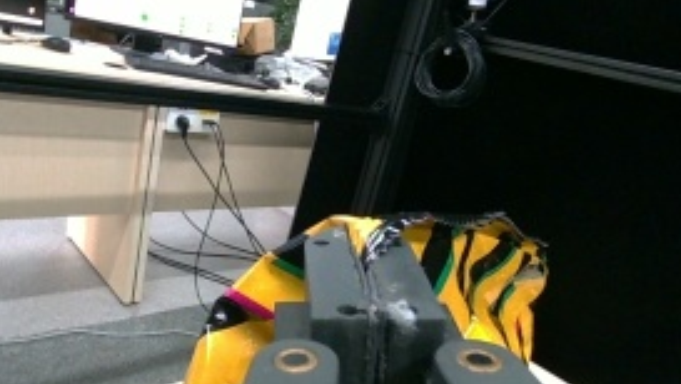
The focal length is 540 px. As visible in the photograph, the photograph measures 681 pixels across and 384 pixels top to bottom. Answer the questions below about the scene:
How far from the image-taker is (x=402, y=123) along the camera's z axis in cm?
146.2

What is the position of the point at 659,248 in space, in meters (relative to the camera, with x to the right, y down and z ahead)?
(0.653, 0.117, 1.138)

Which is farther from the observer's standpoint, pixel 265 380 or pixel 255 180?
pixel 255 180

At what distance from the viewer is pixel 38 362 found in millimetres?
1334

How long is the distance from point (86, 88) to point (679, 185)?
1140 millimetres

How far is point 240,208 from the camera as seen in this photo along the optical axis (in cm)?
180.3

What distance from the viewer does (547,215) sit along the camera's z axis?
4.221 feet

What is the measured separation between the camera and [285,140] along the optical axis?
1.840 meters

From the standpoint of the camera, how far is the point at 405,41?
1.427m

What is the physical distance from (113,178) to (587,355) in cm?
128.6

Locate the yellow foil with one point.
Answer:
(477, 273)

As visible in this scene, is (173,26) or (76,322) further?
(173,26)

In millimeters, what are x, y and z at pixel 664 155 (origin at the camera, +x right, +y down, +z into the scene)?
(652, -70, 1136)

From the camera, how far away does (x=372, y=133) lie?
4.910 feet

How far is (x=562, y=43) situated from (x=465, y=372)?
133.0 centimetres

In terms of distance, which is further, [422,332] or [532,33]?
[532,33]

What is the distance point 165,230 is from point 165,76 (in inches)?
30.14

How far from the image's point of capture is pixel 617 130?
3.911 ft
